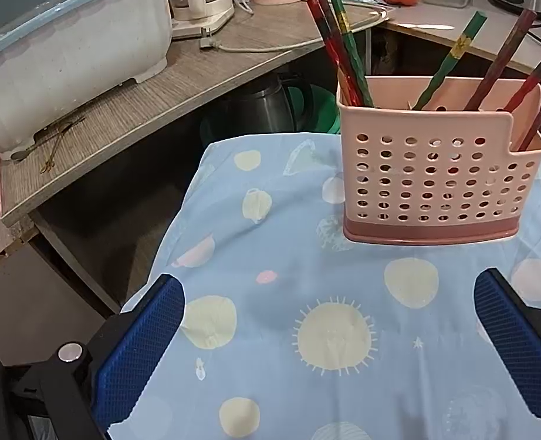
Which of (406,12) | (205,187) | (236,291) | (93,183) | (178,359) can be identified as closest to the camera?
(178,359)

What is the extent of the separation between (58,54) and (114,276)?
471 millimetres

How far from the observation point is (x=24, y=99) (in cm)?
41.2

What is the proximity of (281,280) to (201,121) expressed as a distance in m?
0.637

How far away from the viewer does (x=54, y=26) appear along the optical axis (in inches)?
14.81

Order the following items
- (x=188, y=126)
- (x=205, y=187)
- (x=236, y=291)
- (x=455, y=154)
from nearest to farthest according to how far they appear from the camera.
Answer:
(x=455, y=154) < (x=236, y=291) < (x=205, y=187) < (x=188, y=126)

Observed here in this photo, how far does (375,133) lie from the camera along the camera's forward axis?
25.9cm

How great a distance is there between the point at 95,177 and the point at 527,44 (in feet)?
3.292

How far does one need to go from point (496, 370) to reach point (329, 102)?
2.400 ft

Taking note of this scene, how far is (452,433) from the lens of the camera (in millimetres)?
211

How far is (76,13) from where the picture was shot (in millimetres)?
385

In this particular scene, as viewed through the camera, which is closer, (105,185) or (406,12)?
(406,12)

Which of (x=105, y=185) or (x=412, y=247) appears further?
(x=105, y=185)

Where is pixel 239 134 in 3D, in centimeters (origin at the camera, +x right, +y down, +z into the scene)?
(-7.4, -19.2, 80.8)

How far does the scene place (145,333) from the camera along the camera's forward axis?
0.292 ft

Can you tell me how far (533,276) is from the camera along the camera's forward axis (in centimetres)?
26.6

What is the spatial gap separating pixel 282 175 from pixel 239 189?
0.051 metres

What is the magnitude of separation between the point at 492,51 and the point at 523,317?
652mm

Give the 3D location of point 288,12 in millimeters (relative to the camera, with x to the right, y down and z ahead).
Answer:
(29, -448, 692)

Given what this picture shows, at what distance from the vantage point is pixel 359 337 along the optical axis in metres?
0.281

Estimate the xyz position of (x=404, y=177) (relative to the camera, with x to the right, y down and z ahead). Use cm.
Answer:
(11.0, -3.4, 28.1)

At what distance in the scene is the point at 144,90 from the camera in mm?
523

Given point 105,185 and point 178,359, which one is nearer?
point 178,359
